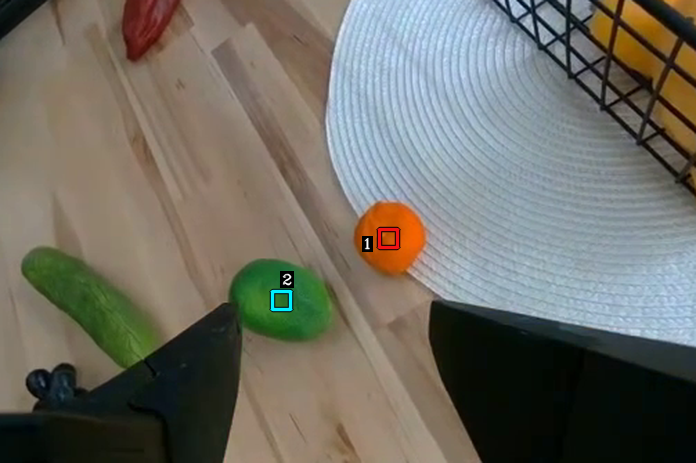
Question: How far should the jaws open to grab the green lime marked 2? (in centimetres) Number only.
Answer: 6.4

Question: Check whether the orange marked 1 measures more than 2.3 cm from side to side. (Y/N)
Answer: Y

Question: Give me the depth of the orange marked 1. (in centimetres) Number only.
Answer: 26.2

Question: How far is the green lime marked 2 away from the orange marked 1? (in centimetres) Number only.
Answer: 7.2

